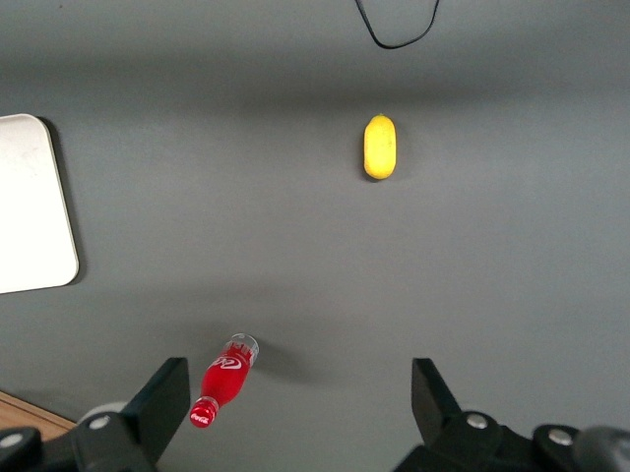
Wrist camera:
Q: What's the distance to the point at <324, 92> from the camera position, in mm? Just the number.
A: 556
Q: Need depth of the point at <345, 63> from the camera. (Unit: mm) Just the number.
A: 548
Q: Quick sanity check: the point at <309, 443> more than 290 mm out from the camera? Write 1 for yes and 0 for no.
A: 1
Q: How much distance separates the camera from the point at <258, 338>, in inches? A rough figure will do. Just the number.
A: 24
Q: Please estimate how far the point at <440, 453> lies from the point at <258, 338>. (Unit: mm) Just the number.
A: 549
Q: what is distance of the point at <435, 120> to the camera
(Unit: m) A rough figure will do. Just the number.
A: 0.56
